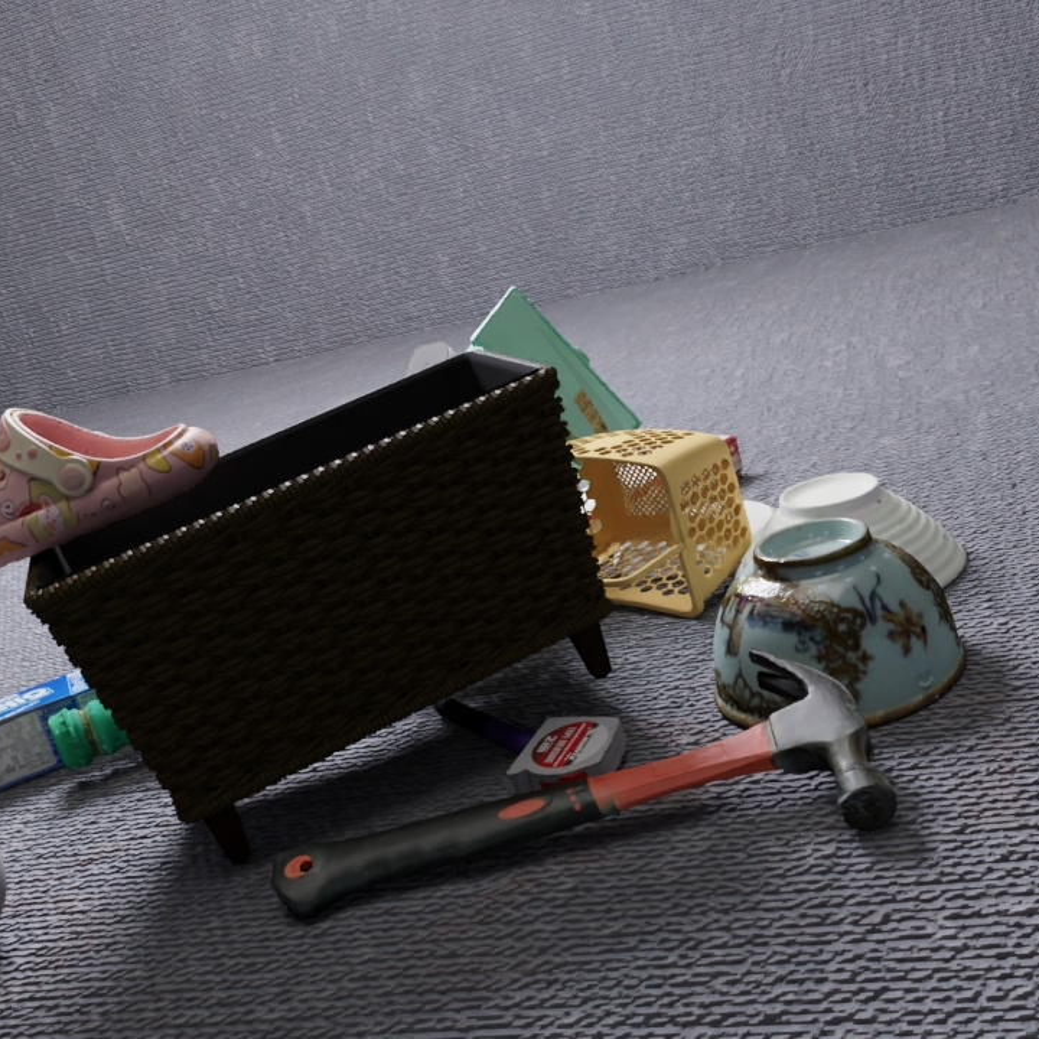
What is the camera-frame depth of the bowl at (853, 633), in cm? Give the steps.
Edge pixels: (712, 646), (965, 648)
Physical size across the view ≈ 15.6 cm
Size in pixels = √((965 - 712)² + (648 - 646)²) = 253 px
Focal length ≈ 1320 px
Depth = focal length · physical size / size in pixels = 1320 · 15.6 / 253 = 81.4 cm
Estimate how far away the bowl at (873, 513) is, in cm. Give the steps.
Edge pixels: (770, 516), (966, 563)
Physical size across the view ≈ 14.9 cm
Size in pixels = √((966 - 770)² + (563 - 516)²) = 202 px
Depth = focal length · physical size / size in pixels = 1320 · 14.9 / 202 = 97.4 cm
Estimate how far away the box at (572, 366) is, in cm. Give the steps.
Edge pixels: (501, 296), (635, 429)
Physical size across the view ≈ 16.5 cm
Size in pixels = √((635 - 501)² + (429 - 296)²) = 189 px
Depth = focal length · physical size / size in pixels = 1320 · 16.5 / 189 = 115.2 cm
